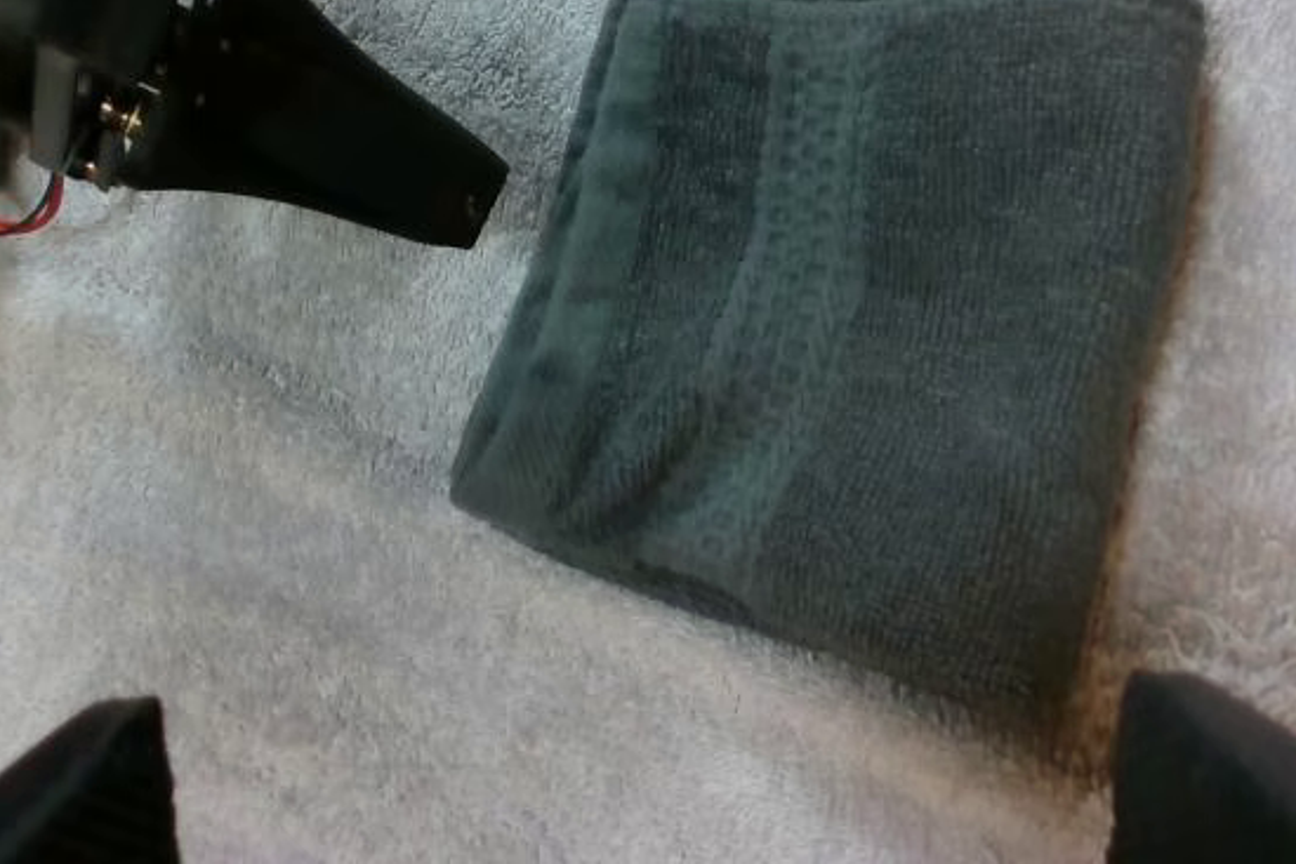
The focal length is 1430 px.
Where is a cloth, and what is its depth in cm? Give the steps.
Position in the image: (809, 394)
Endpoints: (553, 207), (1143, 363)
Apparent span = sqrt((1143 - 553)**2 + (363 - 207)**2) = 610 px
Actual span ~ 14.1 cm
Depth = focal length * actual span / apparent span = 1430 * 14.1 / 610 = 33.1 cm
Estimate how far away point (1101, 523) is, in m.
0.281
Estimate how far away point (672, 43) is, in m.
0.345
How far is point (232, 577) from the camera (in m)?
0.388
